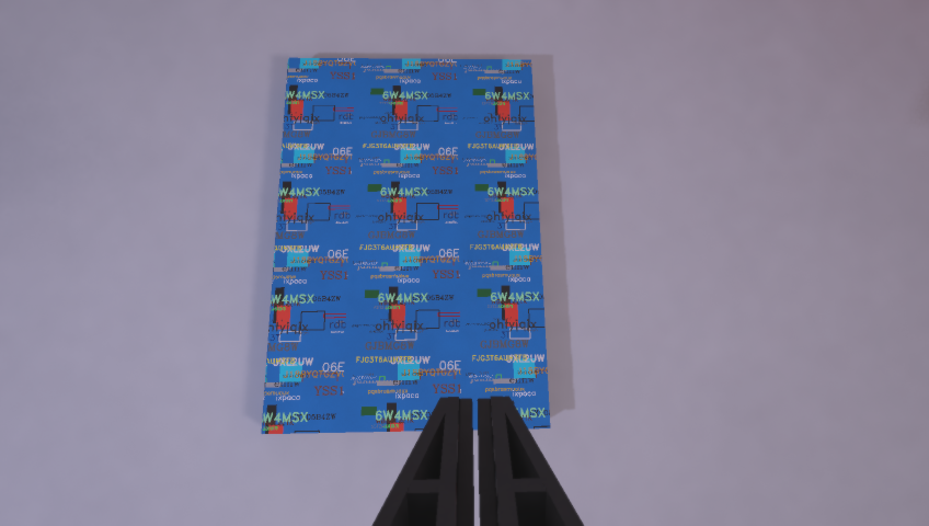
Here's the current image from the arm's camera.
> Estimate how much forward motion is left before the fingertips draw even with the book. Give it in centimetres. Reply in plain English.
The forward offset of the book from the gripper's fingertips along the gripper's pointing direction is 22.9 cm.
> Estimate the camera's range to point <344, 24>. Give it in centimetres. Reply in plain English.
From the viewpoint of this photo, point <344, 24> is 37.5 cm away.
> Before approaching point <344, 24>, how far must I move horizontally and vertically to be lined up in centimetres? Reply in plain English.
Lining the jaws up with point <344, 24> requires a translation of 9.3 cm left and 7.8 cm up.
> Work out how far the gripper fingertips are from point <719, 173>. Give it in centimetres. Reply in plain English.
Distance from the claw tips to point <719, 173> is estimated at 33.7 cm.
